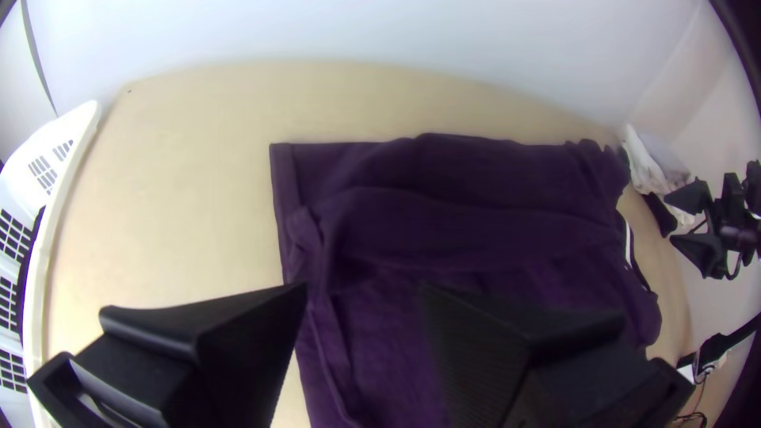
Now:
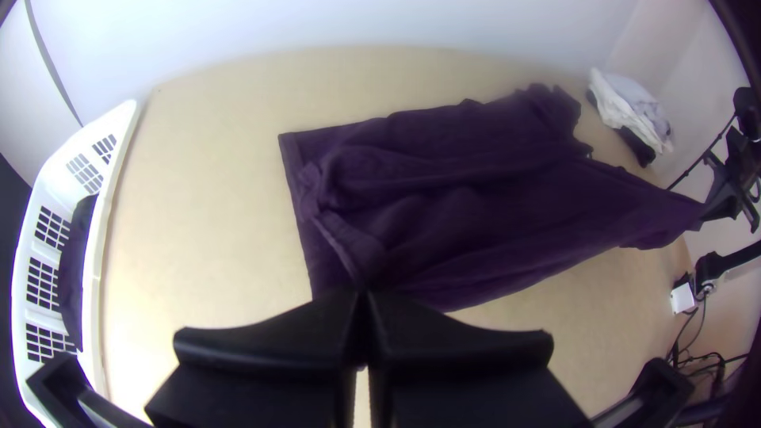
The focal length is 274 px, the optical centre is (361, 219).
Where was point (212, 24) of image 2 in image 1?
[207, 10]
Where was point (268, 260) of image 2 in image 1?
hidden
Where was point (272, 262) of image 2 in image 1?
hidden
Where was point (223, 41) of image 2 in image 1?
[219, 34]
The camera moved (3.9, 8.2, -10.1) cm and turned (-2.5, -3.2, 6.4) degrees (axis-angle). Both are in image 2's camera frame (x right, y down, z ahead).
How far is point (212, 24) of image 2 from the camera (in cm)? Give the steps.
Match in image 1: (207, 10)
Lens distortion: too large to triangulate
Estimated depth ≈ 39.4 cm
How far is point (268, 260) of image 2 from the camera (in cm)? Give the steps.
Match in image 1: hidden, so can't triangulate
Estimated depth ≈ 24.5 cm
